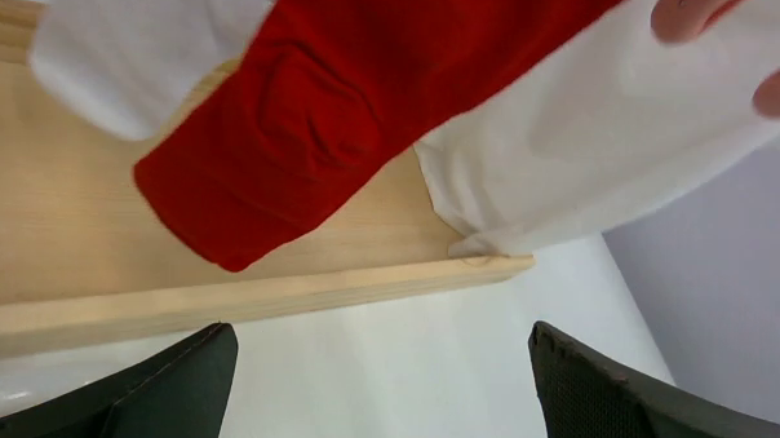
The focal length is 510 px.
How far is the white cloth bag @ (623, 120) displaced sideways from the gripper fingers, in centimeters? 21.5 right
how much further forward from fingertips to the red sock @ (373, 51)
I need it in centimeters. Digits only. 10.2
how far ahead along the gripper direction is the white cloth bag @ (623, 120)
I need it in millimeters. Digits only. 305
